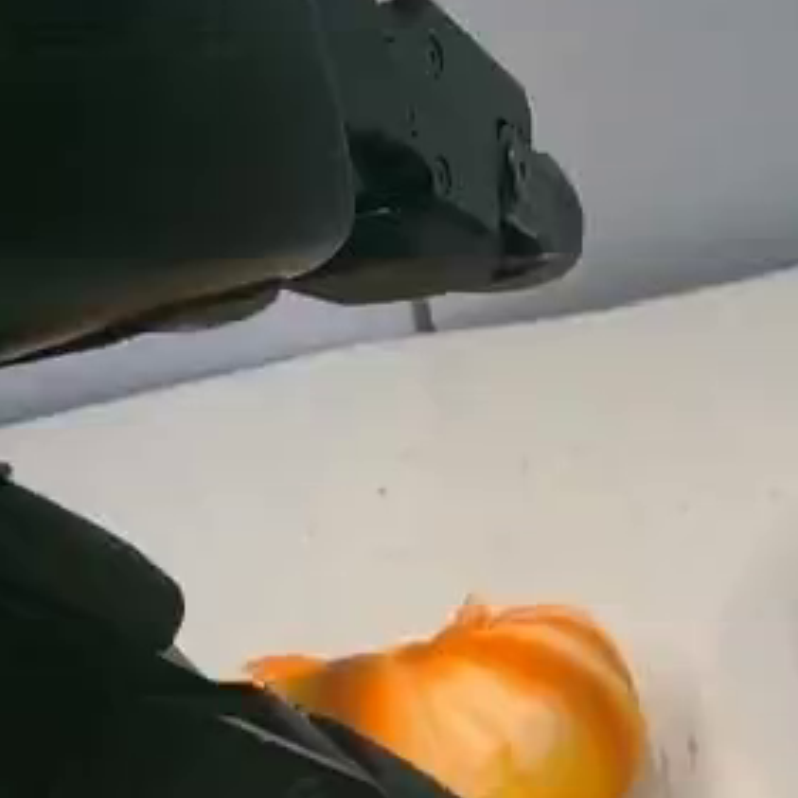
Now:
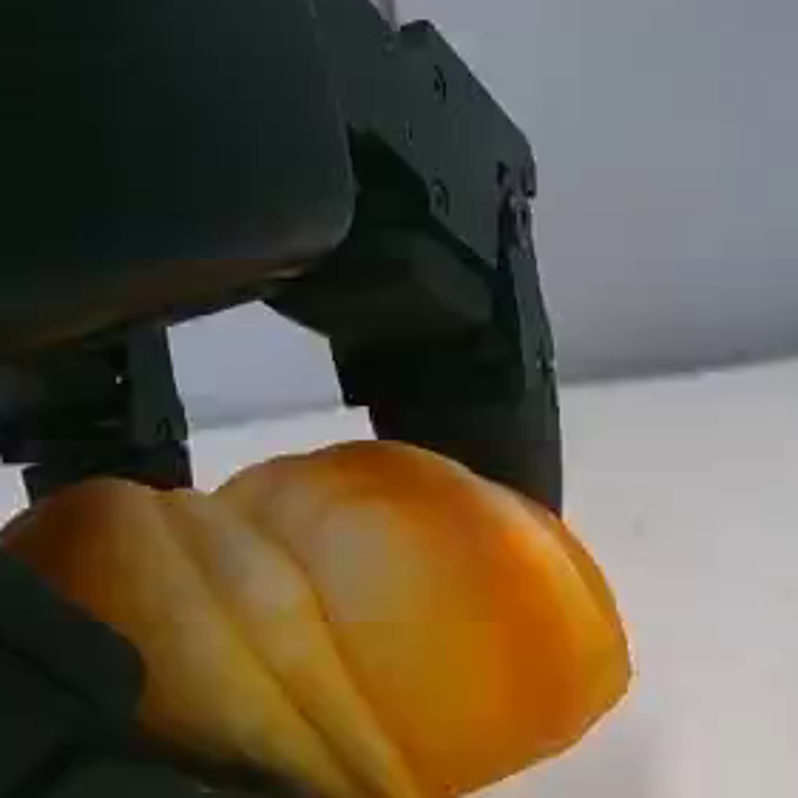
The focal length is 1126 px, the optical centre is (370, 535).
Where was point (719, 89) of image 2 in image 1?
[637, 73]
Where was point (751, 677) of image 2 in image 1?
[681, 555]
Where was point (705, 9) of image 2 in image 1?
[621, 10]
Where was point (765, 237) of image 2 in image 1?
[682, 190]
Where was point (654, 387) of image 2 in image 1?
[599, 320]
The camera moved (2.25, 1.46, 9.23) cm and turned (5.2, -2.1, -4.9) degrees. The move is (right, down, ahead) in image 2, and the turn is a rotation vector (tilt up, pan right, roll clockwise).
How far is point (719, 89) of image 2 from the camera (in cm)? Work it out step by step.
Same point in image 1: (637, 73)
Lens distortion: small
Without the rotation = (637, 73) rotated by (-5.2, 2.1, 4.9) degrees = (705, 210)
Disparity in y = 210 − 89 = 121 px
Pixels from centre = 210 − 535 = -325 px
Depth = (focal length × move down − pixels from centre × move ahead) ÷ disparity = (1126 × 1.46 − (-325) × 9.23) ÷ 121 = (1643.96 − (-2999.75)) ÷ 121 = 4643.71 ÷ 121 = 38.4 cm
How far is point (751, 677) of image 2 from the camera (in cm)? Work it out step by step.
Same point in image 1: (681, 555)
Lens distortion: small
Without the rotation = (681, 555) rotated by (-5.2, 2.1, 4.9) degrees = (721, 687)
Disparity in x = 721 − 751 = -30 px
Pixels from centre = 721 − 370 = 351 px
Depth = (focal length × move right − pixels from centre × move ahead) ÷ disparity = (1126 × 2.25 − 351 × 9.23) ÷ (-30) = (2533.5 − 3239.73) ÷ (-30) = -706.23 ÷ (-30) = 23.5 cm
